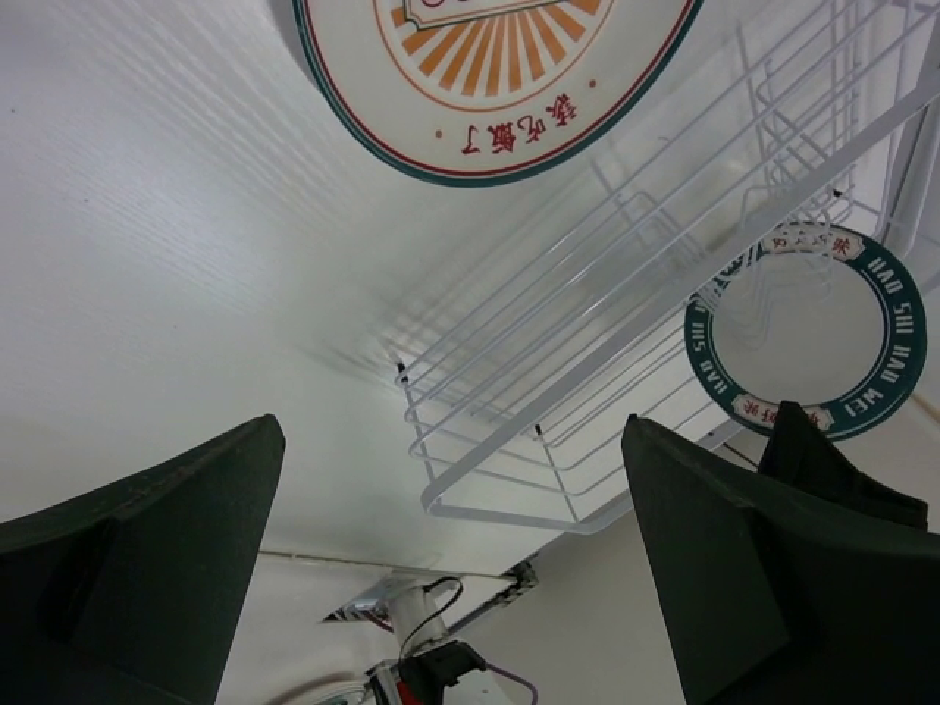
In gripper-forward terms, how far away is the dish rack at (582, 294) from the tips? 0.252 m
gripper to the dish rack at (582, 294): go left or go right? Right
